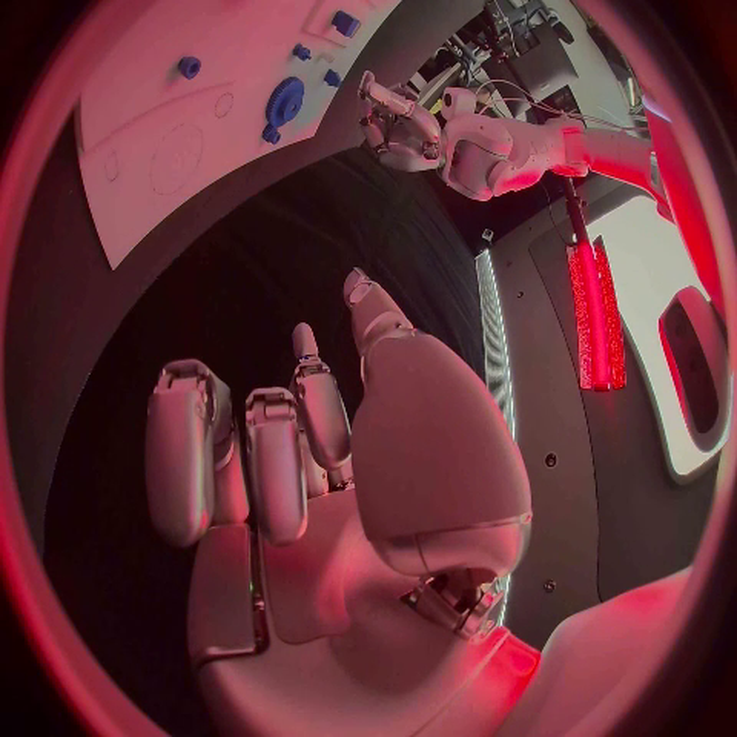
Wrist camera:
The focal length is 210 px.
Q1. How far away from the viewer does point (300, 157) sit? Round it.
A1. About 35 cm.

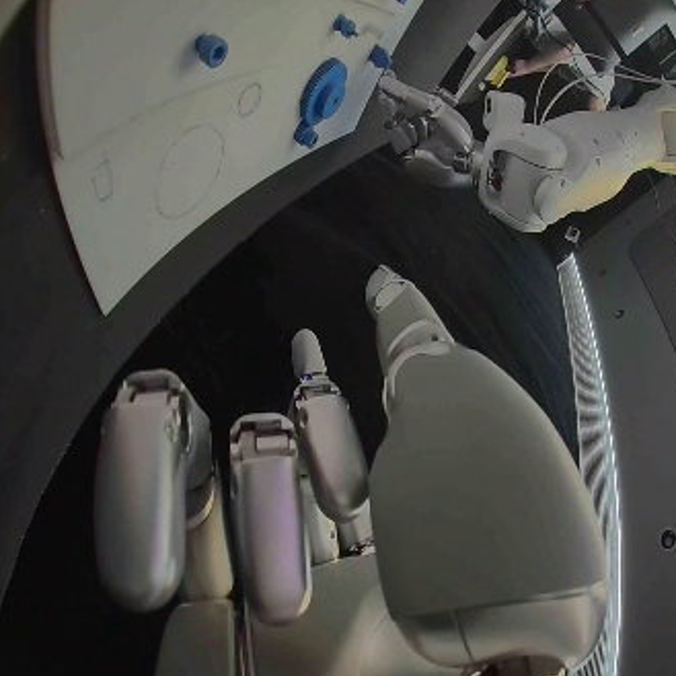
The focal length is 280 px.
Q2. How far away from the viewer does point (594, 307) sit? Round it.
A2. About 151 cm.

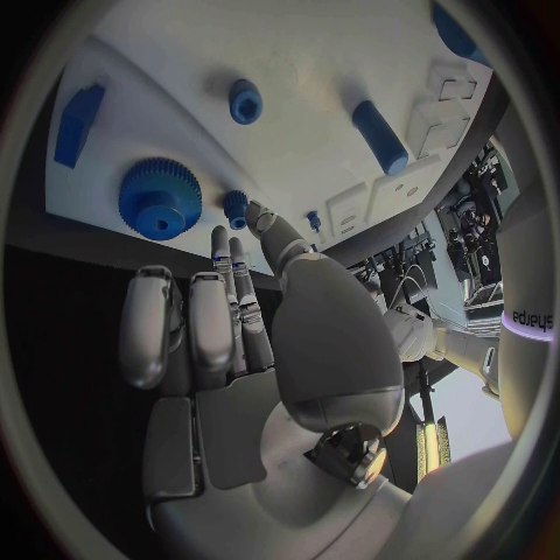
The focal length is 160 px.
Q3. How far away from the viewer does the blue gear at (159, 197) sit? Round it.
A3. About 8 cm.

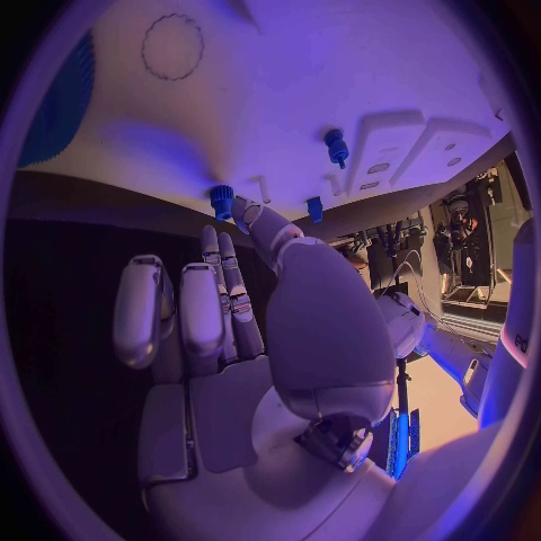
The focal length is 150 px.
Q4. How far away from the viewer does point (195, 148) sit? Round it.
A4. About 8 cm.

